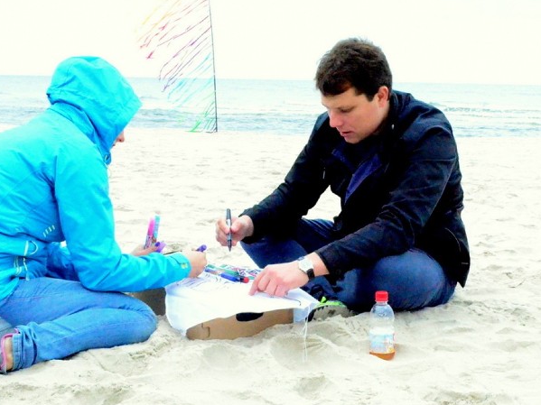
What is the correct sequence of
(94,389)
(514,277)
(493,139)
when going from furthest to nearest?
(493,139) → (514,277) → (94,389)

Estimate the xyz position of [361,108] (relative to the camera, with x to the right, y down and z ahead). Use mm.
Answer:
(398, -410, 2962)

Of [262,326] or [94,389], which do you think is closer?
[94,389]

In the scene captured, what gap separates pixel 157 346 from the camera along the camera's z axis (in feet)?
8.89

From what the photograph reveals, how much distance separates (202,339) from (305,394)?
601 millimetres

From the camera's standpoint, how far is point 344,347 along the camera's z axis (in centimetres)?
281

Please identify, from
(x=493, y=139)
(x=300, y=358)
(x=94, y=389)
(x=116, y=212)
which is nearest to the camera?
(x=94, y=389)

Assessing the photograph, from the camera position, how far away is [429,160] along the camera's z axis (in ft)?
9.78

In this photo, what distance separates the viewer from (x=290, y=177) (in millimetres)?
3543

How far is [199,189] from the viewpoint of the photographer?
253 inches

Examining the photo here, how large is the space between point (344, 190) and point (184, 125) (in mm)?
14076

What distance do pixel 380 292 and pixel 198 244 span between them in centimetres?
186

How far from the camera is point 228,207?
5.67m

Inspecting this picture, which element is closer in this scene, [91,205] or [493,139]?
[91,205]

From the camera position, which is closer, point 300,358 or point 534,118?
point 300,358

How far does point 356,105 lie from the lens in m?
2.95

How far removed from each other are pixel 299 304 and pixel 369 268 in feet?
1.44

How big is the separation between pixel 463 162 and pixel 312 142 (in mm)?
6312

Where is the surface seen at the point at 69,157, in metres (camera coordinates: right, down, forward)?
(-0.75, -0.17, 2.54)

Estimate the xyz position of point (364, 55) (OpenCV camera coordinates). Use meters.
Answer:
(0.40, -0.62, 2.88)

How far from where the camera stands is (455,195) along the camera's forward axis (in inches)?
127

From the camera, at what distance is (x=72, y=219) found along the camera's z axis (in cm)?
255

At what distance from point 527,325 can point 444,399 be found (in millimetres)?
1014
